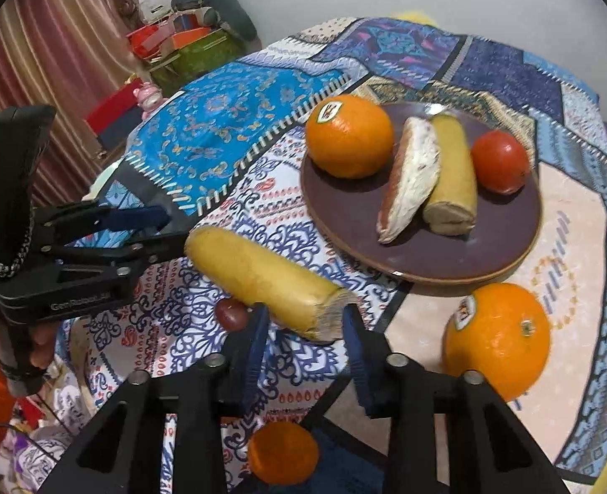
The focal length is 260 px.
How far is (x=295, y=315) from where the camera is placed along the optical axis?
12.1cm

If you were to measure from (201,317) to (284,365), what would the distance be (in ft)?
0.214

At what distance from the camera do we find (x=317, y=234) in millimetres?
178

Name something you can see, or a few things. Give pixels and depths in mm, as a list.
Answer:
- citrus wedge (411, 181): 134 mm
- banana stub (453, 181): 134 mm
- tablecloth (235, 114): 265 mm
- tomato (501, 162): 132 mm

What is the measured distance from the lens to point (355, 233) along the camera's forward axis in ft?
0.529

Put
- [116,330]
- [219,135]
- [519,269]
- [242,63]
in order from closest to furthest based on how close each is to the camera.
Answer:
[519,269] < [116,330] < [219,135] < [242,63]

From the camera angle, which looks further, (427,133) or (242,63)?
(242,63)

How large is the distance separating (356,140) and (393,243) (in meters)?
0.070

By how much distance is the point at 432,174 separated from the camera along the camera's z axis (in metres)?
0.133

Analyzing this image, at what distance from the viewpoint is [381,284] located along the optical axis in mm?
150

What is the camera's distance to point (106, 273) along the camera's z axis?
0.323 feet

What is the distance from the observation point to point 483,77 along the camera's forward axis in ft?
0.856

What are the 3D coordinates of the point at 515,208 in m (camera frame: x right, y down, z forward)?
(0.155, -0.028, 0.141)

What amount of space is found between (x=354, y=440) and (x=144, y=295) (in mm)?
177

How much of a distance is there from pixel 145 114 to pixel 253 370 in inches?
38.67

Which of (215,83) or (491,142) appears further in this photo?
(215,83)

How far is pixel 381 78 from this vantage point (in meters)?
0.287

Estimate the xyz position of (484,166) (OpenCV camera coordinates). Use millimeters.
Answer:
(128, -57, 144)
